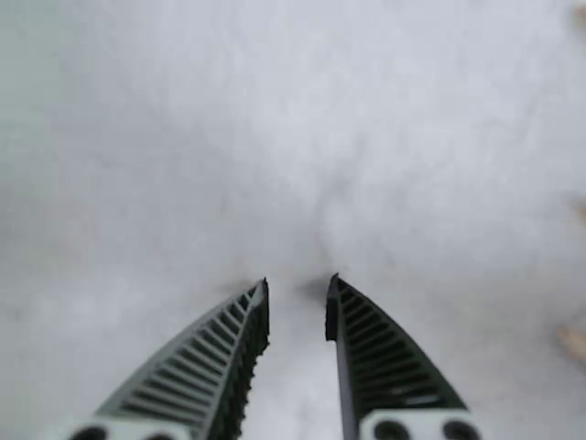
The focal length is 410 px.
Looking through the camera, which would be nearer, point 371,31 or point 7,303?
point 371,31

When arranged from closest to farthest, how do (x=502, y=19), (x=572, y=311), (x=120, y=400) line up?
(x=120, y=400) → (x=502, y=19) → (x=572, y=311)

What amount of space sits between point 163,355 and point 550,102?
11.8 cm

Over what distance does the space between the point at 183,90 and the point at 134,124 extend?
0.056 ft

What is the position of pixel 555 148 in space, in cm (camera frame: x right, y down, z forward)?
(7.4, -2.1, 11.6)

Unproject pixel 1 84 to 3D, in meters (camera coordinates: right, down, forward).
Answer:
(-0.080, -0.038, 0.114)

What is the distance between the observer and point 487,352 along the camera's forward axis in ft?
0.435

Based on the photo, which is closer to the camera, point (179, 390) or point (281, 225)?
point (179, 390)

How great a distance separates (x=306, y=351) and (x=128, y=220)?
0.225 ft

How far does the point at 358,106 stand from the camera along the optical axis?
0.114 meters

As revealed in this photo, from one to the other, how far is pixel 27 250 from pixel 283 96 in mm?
90

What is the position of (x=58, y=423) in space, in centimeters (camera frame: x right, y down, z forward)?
(-8.1, 6.9, 14.2)

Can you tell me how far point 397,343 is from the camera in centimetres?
9.5

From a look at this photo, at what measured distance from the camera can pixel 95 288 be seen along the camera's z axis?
0.424ft

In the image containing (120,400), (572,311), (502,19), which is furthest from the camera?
(572,311)

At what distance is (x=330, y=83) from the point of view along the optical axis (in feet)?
0.370

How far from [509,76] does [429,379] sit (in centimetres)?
8.2

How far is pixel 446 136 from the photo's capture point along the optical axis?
0.116 meters

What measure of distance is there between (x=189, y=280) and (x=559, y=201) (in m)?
0.112

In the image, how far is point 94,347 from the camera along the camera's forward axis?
0.134 metres

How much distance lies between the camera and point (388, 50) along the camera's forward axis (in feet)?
0.362

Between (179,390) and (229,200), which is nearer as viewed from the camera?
(179,390)

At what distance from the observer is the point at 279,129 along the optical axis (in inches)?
4.57
